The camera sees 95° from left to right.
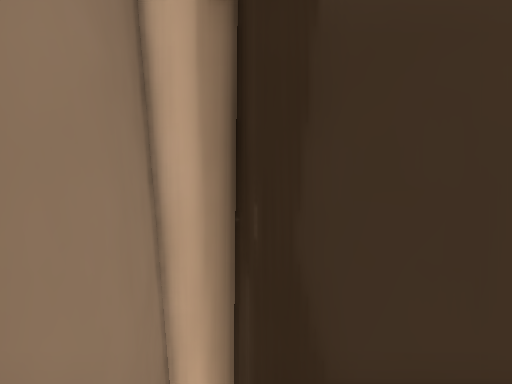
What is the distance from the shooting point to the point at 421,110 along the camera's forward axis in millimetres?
74

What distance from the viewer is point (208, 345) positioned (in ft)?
1.551

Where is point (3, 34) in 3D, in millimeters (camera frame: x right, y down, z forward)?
(-85, -53, 79)

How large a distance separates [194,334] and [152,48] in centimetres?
49.2

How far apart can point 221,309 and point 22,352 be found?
41.4 centimetres

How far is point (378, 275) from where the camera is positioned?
9.5 centimetres

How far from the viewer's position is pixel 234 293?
45.6 centimetres

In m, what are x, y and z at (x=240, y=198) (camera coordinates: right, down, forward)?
(-0.024, 0.010, 0.364)

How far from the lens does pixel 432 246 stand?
73mm

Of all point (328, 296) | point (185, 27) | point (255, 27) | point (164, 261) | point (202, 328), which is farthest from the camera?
point (202, 328)

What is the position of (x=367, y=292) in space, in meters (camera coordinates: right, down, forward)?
(0.048, 0.043, 0.101)

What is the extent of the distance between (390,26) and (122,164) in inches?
8.29

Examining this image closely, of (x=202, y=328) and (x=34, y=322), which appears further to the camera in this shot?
(x=202, y=328)

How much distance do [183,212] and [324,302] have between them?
0.300 m

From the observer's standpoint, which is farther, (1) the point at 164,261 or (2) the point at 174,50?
(1) the point at 164,261

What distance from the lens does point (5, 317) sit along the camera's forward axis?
2.96 inches

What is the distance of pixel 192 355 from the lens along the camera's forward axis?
1.538 feet

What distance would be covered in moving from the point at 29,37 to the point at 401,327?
0.178 meters

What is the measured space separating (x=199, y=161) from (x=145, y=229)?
0.133 m

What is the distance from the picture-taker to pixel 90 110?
5.73 inches

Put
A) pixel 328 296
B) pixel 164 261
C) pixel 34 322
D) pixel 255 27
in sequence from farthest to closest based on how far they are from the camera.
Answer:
pixel 164 261
pixel 255 27
pixel 328 296
pixel 34 322

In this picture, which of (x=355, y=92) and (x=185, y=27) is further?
(x=185, y=27)

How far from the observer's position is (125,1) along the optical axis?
24.1 centimetres
